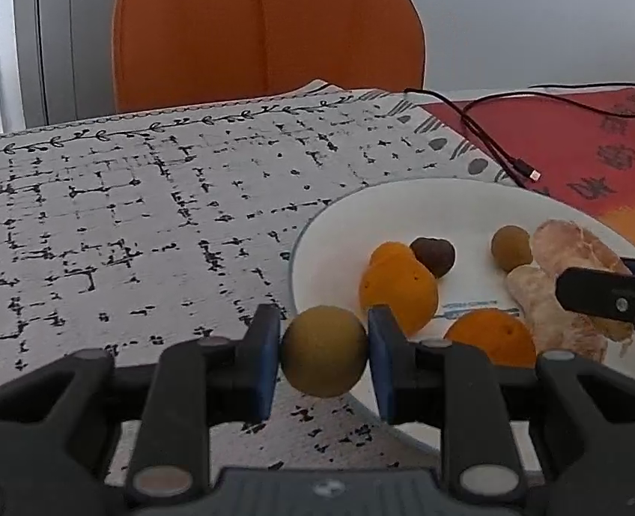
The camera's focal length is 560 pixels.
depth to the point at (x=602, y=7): 0.79 m
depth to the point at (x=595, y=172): 0.47 m
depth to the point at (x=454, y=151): 0.44 m
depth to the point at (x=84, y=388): 0.08 m
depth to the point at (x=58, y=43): 1.42 m
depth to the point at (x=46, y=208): 0.33 m
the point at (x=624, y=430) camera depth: 0.07 m
